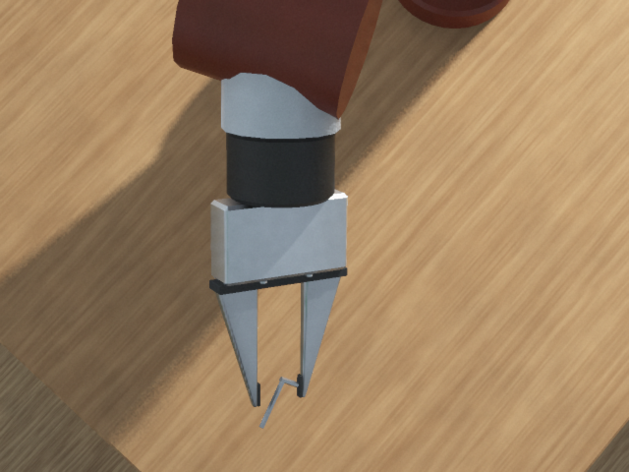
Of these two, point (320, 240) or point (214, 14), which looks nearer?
point (214, 14)

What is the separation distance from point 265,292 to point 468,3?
33.4 centimetres

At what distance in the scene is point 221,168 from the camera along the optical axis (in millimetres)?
1098

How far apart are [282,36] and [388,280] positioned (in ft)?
1.415

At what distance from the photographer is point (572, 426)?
3.403 feet

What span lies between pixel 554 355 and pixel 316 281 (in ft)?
1.173

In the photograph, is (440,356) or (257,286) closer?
(257,286)

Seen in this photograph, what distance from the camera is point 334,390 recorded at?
1.047 m

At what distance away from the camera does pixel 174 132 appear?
1.107 m

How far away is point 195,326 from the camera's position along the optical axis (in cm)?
106.2

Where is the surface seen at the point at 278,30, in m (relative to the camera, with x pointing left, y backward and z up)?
(0.021, -0.679, 0.120)

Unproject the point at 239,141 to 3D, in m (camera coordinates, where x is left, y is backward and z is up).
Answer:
(0.047, -0.721, 0.059)

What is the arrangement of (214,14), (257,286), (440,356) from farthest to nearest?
(440,356) > (257,286) > (214,14)

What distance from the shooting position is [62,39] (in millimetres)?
1131

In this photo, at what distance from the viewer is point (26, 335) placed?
1.061m

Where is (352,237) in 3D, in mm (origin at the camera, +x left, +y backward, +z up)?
(-35, -1081, -1)

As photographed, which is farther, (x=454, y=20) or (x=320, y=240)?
(x=454, y=20)

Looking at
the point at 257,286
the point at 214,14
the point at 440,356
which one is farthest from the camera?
the point at 440,356

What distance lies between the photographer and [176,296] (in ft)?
3.506

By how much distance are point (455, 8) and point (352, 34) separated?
0.451 m

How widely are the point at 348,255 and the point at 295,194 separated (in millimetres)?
362

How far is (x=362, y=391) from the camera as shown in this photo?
3.432 ft

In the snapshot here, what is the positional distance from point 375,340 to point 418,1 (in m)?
0.324
